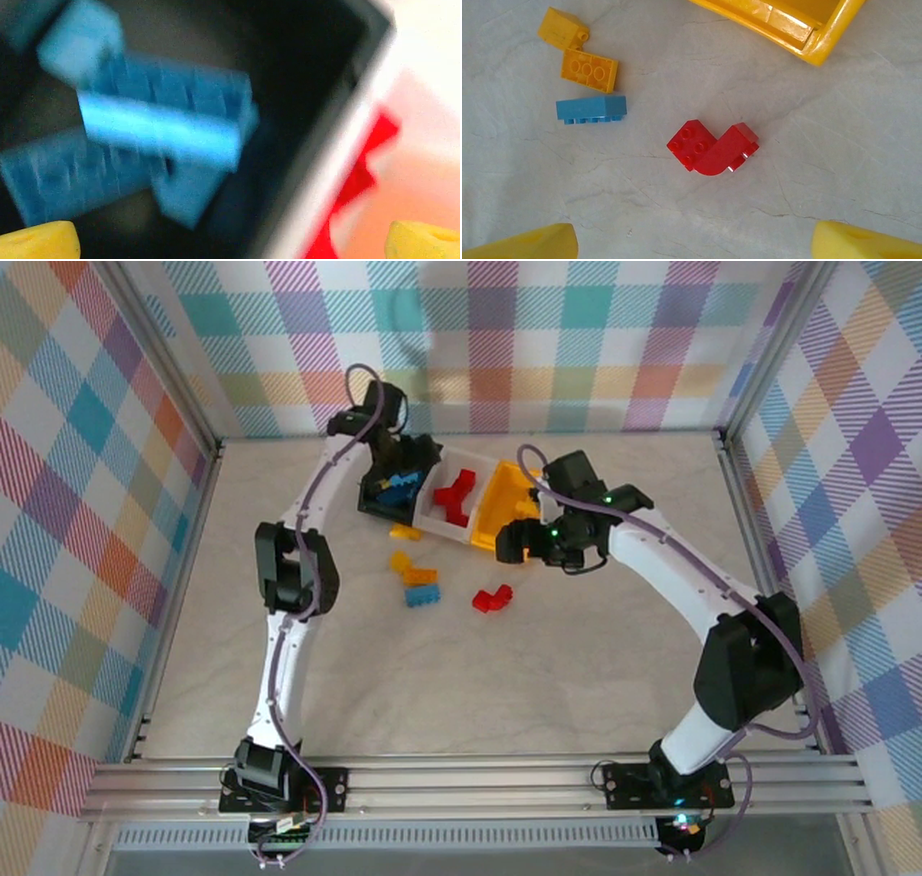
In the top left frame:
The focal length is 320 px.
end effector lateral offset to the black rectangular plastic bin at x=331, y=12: right by 44 mm
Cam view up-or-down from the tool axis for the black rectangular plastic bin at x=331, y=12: up
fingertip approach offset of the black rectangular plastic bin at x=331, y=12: 74 mm
